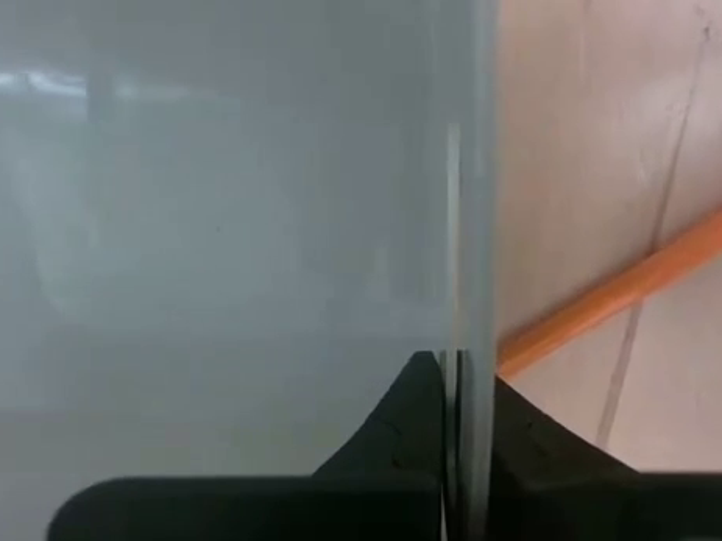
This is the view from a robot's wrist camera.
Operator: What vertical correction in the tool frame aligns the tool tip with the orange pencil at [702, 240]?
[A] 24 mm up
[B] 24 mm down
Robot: A
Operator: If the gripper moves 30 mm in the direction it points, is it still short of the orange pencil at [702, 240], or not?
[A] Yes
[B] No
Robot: B
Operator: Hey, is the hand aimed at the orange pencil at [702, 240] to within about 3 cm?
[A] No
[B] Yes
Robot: A
